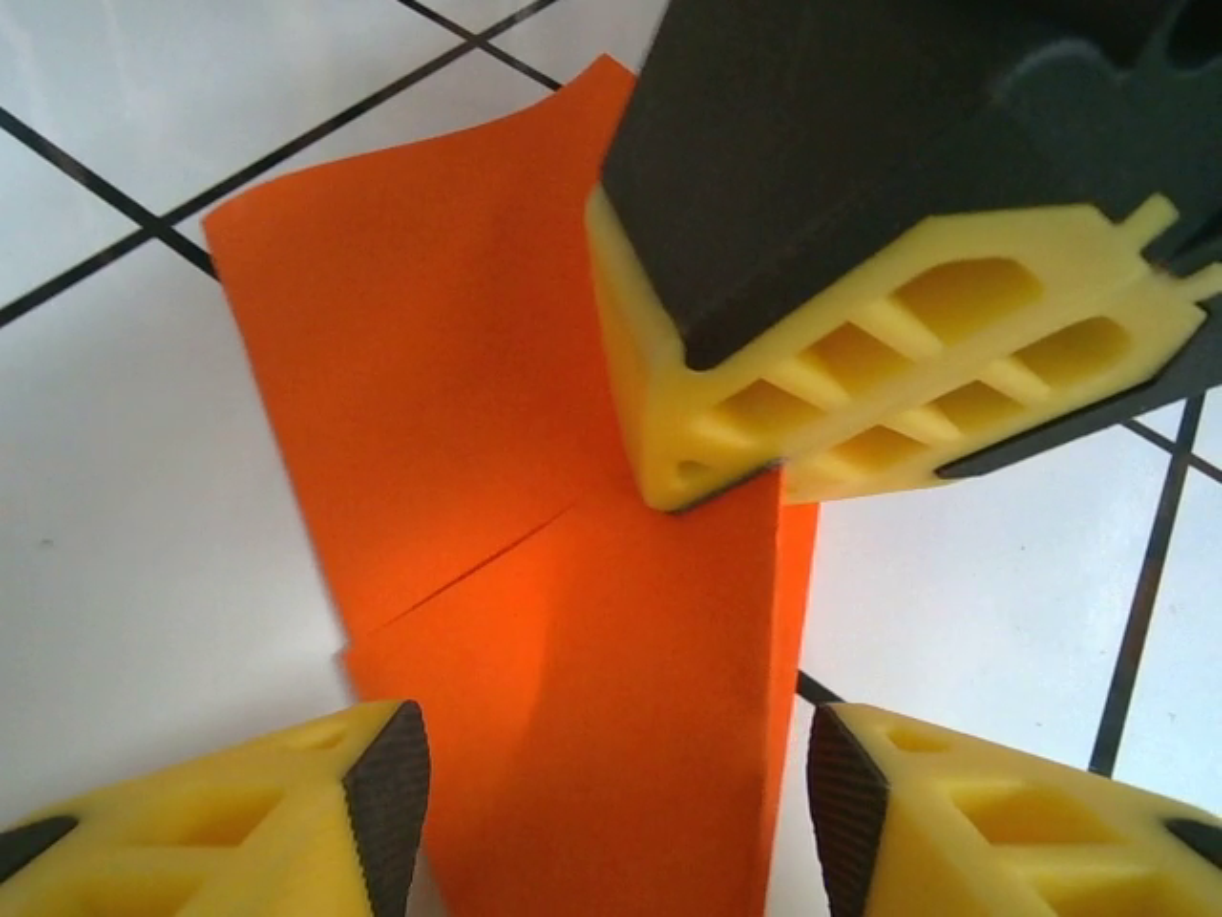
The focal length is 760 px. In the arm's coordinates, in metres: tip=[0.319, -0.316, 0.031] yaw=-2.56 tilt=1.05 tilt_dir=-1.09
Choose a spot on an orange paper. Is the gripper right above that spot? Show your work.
Orange paper: pixel (592, 644)
Going straight down, the gripper lands at: (602, 760)
Offset right in the picture ≈ -0.002 m
Offset up in the picture ≈ 0.017 m
Picture right, in the arm's axes = (cos(yaw), sin(yaw)) = (cos(-2.56), sin(-2.56)) = (-0.836, -0.549)
Picture up, in the arm's axes = (-sin(yaw), cos(yaw)) = (0.549, -0.836)
Move = offset right × picture right + offset up × picture up = -0.002 × (-0.836, -0.549) + 0.017 × (0.549, -0.836) = (0.011, -0.013) m
New position = tip + move = (0.319, -0.316) + (0.011, -0.013) = (0.330, -0.329) m
Length of the move = √(0.011² + (-0.013)²) = 0.017 m
Lined up (within 0.02 m)? 0.017 < 0.02, so yes
